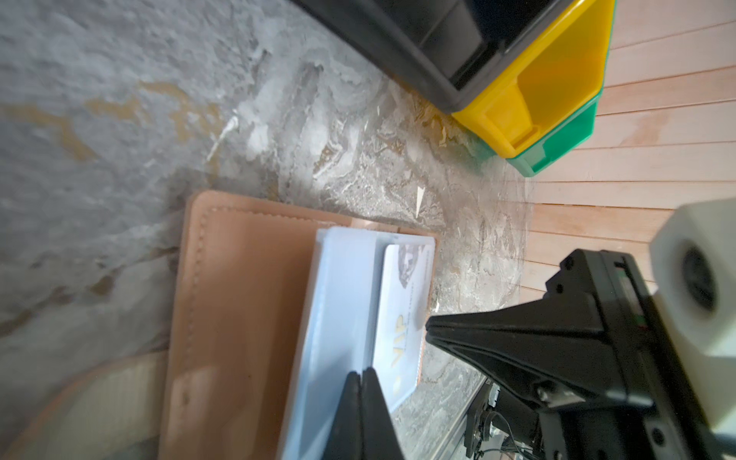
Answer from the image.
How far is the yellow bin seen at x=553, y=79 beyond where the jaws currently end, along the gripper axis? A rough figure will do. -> 151 millimetres
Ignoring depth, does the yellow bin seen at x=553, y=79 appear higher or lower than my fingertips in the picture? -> higher
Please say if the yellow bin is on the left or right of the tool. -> right
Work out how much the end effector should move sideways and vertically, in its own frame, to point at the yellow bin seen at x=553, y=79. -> right 139 millimetres; up 98 millimetres
